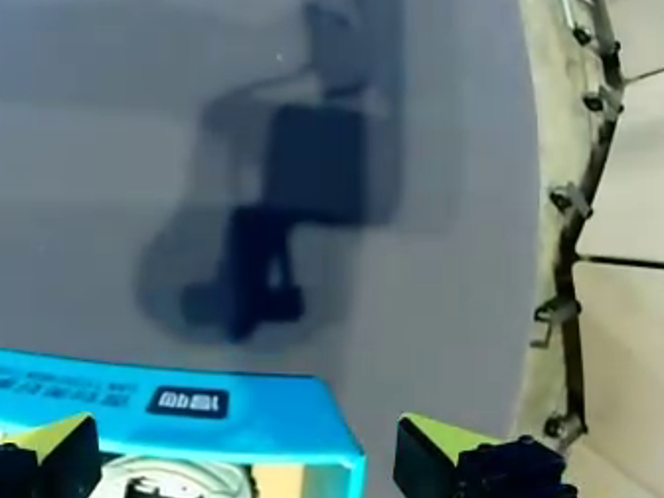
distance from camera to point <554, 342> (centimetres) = 135.0
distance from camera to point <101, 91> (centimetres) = 31.6
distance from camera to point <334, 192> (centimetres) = 36.5
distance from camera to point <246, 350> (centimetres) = 35.0
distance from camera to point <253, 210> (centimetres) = 34.9
